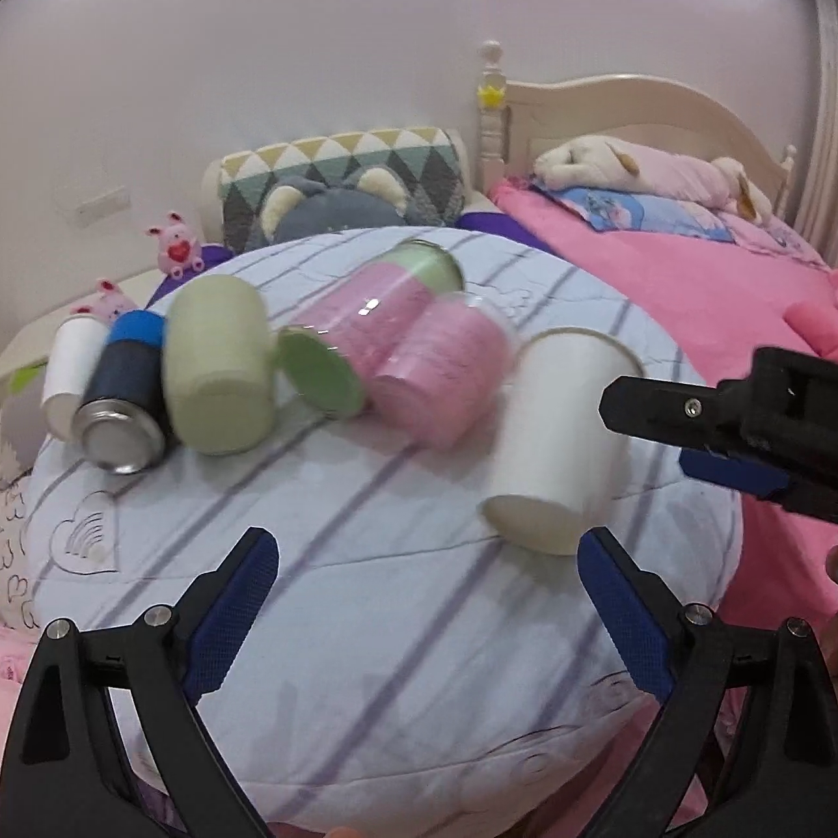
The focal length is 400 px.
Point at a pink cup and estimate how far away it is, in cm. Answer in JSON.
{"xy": [441, 375], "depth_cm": 18.8}
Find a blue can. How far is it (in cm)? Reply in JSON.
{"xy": [122, 408], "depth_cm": 17.7}
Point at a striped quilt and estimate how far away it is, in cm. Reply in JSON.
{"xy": [369, 617], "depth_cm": 15.3}
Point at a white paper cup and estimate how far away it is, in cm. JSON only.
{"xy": [565, 440], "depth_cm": 14.7}
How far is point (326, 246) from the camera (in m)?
0.430
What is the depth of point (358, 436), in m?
0.225
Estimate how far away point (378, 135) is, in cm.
90.8
